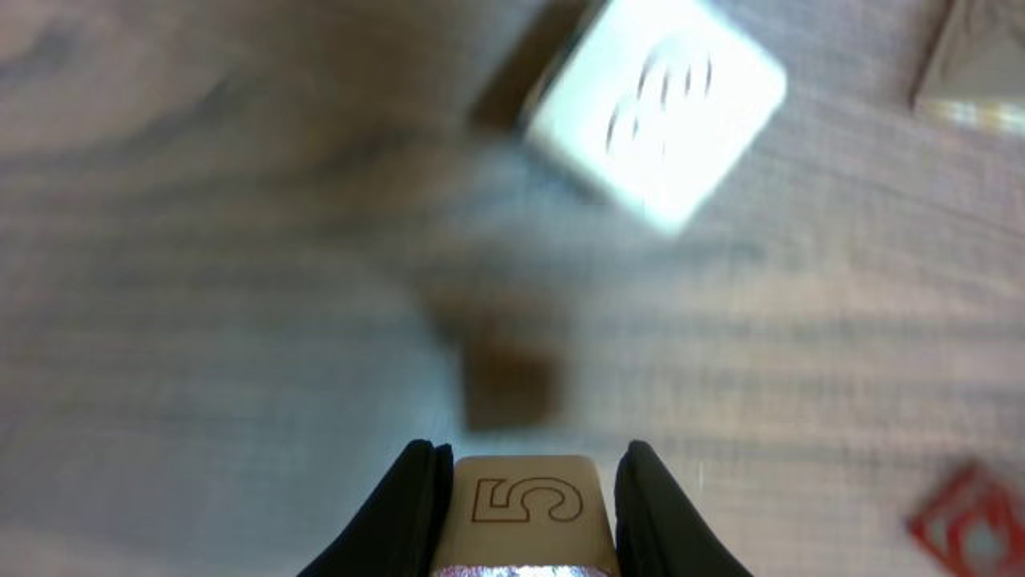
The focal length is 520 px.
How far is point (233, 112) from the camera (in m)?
0.100
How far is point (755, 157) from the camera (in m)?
0.111
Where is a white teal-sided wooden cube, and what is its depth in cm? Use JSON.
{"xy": [657, 104], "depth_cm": 7.7}
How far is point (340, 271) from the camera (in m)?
0.112
